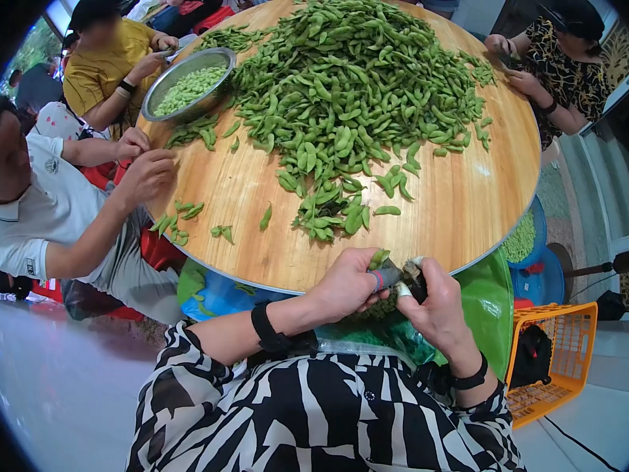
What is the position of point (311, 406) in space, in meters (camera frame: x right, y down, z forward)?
(-0.005, 0.151, 0.177)

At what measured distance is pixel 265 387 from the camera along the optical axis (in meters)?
0.199

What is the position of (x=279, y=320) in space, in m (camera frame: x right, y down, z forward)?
(-0.040, 0.095, 0.260)

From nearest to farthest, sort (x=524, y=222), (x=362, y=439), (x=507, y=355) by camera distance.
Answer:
1. (x=362, y=439)
2. (x=507, y=355)
3. (x=524, y=222)

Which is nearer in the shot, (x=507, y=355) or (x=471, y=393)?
(x=471, y=393)

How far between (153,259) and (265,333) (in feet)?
2.387

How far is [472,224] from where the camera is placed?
1.163 feet

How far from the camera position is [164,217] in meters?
0.397

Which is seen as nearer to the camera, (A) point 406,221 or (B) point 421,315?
(B) point 421,315

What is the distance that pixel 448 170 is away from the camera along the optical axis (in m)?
0.380

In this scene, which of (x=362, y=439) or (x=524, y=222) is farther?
(x=524, y=222)

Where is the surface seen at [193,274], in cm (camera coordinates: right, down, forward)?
(-27.0, 8.2, 48.6)

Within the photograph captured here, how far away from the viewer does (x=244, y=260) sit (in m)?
0.373

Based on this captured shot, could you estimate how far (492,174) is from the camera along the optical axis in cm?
37.1

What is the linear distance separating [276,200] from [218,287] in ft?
0.743

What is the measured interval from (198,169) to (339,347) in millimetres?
407

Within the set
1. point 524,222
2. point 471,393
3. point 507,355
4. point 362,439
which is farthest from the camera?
point 524,222

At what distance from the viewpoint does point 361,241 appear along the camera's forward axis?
0.364 meters

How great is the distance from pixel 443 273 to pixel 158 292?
2.343 feet

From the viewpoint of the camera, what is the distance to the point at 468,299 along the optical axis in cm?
42.2

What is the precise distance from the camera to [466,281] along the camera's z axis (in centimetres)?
44.0

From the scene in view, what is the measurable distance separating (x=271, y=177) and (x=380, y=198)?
0.611ft

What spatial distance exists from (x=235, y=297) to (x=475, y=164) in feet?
1.839
